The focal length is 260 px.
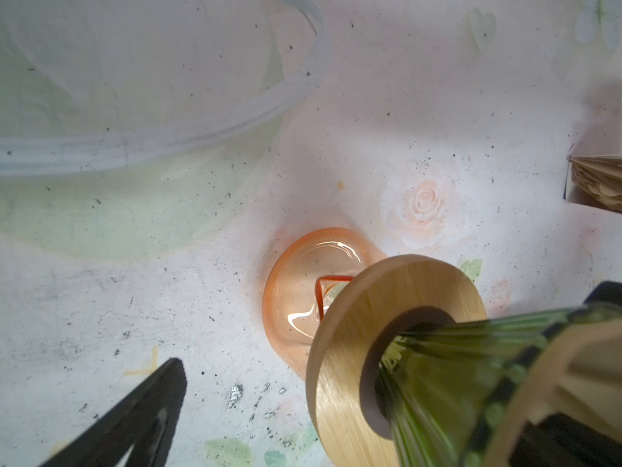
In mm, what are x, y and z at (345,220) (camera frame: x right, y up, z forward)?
(28, 11, 213)

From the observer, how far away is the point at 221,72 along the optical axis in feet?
0.550

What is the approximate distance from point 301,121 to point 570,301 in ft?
1.353

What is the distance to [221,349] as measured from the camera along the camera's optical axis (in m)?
0.193

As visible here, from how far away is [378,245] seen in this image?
227mm

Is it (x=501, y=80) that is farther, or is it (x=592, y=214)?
(x=592, y=214)

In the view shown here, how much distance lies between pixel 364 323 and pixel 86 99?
186 mm

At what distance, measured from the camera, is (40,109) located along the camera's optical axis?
14.1cm

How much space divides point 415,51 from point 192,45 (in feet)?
0.567

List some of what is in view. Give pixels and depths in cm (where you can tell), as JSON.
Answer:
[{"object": "wooden ring", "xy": [353, 343]}, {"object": "dripper", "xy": [454, 364], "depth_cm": 7.8}]

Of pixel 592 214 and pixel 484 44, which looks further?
pixel 592 214

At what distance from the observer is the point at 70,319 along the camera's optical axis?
0.160 meters

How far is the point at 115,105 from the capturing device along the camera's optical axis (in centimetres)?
15.2

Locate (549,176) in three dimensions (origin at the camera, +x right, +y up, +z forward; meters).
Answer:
(0.273, 0.061, 0.294)

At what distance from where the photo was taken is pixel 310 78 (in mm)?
187

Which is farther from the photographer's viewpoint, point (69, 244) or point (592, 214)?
point (592, 214)

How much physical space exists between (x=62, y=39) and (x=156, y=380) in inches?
6.87

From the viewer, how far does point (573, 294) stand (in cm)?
34.3
